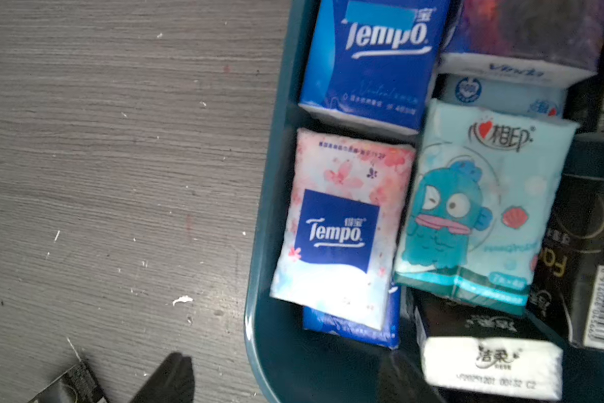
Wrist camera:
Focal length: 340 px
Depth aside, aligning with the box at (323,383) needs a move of 0.6 inches to the right and 3.2 inches down.
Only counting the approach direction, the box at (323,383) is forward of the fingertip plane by 2.0 inches.
